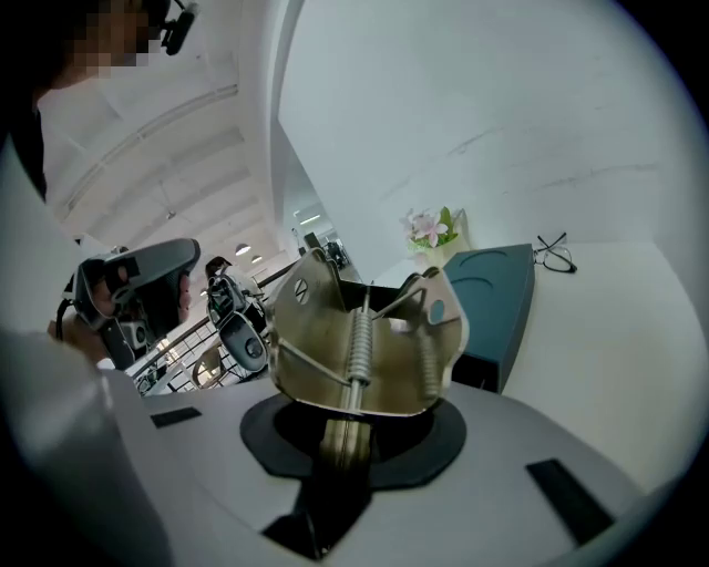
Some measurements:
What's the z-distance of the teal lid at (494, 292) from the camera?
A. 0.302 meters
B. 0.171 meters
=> B
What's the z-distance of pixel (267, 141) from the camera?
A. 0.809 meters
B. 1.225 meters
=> B
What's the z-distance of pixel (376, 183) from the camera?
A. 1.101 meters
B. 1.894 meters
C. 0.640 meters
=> C
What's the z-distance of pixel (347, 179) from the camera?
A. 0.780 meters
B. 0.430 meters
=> A
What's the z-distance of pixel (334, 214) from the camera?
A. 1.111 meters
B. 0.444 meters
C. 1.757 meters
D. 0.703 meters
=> A
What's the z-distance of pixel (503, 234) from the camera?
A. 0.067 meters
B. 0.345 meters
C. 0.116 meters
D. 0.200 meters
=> B
